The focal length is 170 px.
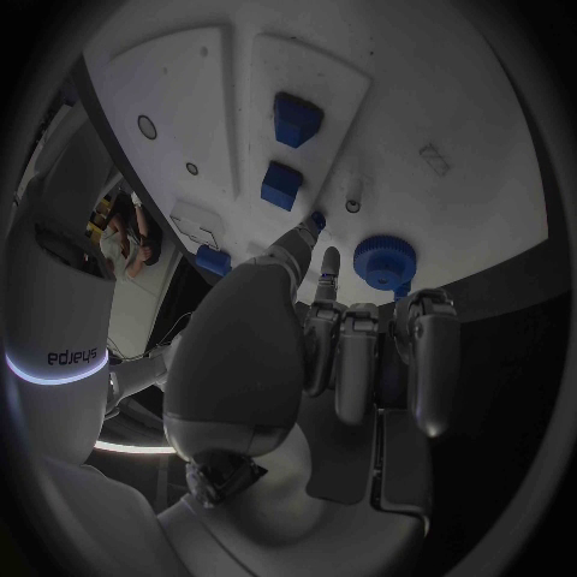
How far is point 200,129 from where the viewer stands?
0.079m

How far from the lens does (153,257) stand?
45.33 inches

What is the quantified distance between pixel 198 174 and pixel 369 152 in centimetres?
13.4

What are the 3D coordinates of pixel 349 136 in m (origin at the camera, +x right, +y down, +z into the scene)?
(0.033, -0.068, 0.071)

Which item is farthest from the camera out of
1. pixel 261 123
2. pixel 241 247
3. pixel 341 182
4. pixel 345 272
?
pixel 241 247

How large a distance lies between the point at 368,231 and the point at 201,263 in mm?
257

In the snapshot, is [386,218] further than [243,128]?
Yes

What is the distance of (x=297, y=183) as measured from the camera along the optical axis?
9.3 centimetres

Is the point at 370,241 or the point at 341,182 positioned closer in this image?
the point at 341,182

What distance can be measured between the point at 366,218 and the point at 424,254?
0.063 metres

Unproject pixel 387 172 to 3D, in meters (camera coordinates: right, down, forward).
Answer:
(0.059, -0.057, 0.078)

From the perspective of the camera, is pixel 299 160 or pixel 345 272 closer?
pixel 299 160

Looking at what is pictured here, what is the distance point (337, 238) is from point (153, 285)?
5.742ft

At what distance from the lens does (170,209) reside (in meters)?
0.196

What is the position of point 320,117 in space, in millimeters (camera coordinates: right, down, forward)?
(15, -67, 61)

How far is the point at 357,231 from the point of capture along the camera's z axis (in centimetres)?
12.9

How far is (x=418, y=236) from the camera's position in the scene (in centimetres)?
10.2

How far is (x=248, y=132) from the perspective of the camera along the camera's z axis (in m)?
0.086

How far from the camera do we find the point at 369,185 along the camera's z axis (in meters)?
0.090

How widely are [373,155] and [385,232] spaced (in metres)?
0.057

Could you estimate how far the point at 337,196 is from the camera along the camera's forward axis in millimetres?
109

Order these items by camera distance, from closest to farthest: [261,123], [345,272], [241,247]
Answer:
[261,123], [345,272], [241,247]

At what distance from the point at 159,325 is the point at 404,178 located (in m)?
1.765
